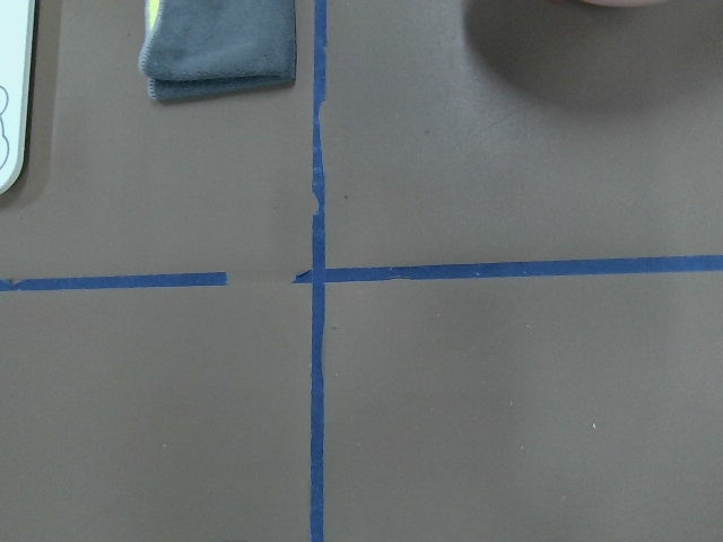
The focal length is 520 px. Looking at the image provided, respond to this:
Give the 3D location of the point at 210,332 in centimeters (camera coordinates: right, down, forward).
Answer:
(-11.4, 4.8, 39.3)

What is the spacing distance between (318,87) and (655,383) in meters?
0.31

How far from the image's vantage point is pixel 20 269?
0.43 m

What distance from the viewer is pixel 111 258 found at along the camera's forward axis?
417 millimetres

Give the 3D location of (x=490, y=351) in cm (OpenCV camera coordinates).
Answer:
(8.6, 5.5, 35.0)

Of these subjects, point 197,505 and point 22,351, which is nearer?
point 197,505

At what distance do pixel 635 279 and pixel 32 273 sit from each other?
459mm

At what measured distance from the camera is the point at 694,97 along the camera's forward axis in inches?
13.43

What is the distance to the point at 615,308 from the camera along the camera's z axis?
33.7cm

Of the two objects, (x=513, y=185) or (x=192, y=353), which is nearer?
(x=513, y=185)

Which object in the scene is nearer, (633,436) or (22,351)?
(633,436)

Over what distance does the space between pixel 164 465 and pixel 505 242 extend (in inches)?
11.70

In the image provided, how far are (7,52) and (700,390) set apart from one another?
23.76 inches

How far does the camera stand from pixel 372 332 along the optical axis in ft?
1.21

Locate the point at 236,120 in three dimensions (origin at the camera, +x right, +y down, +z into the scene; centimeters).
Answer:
(-9.8, -11.6, 40.7)

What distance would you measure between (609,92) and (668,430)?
22.3 centimetres

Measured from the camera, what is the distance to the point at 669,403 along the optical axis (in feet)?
1.07

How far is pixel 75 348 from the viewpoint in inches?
16.34

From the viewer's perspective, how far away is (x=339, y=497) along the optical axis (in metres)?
0.36

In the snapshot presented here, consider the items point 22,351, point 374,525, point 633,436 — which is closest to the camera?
point 633,436

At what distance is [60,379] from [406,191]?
0.31 m

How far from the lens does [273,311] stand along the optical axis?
1.260 ft

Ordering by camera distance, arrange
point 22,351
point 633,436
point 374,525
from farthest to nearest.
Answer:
point 22,351
point 374,525
point 633,436
